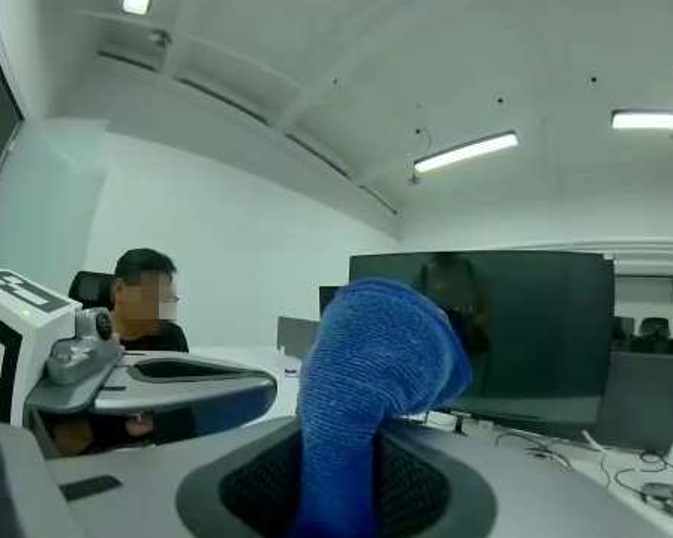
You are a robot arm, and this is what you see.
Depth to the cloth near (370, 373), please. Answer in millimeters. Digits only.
77
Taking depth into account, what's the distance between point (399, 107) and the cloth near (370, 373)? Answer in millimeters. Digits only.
3113
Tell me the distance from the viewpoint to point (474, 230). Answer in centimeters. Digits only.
320.1
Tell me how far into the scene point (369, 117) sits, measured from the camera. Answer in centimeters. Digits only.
263.0
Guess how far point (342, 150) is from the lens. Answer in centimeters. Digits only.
331.0
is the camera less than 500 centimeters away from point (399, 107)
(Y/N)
Y
